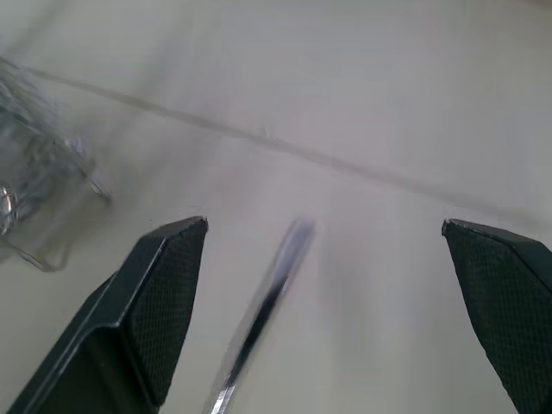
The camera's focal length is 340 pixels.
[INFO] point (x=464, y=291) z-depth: 0.091 metres
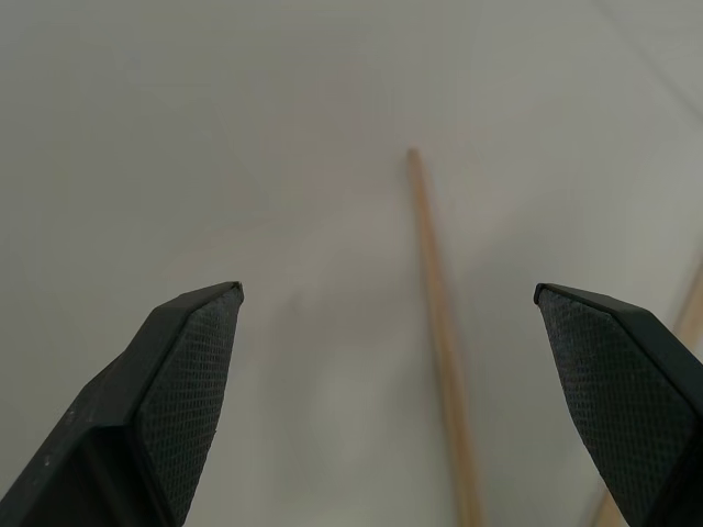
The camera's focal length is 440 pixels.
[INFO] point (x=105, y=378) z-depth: 0.062 metres
